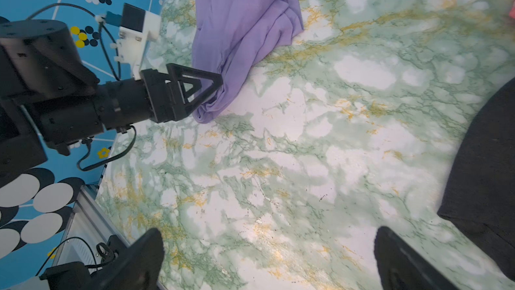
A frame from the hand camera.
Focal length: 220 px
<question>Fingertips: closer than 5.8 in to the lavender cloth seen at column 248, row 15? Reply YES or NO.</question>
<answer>NO</answer>
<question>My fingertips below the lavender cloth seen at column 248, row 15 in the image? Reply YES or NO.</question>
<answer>YES</answer>
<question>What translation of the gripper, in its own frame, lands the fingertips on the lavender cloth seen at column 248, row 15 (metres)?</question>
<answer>left 0.026 m / up 0.062 m / forward 0.350 m</answer>
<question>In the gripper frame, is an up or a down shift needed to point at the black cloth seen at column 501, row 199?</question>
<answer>down</answer>
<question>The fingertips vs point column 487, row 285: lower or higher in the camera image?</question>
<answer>higher</answer>
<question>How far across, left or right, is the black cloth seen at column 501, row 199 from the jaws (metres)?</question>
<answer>right 0.234 m</answer>
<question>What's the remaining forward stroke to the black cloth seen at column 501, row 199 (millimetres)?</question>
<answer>92 mm</answer>
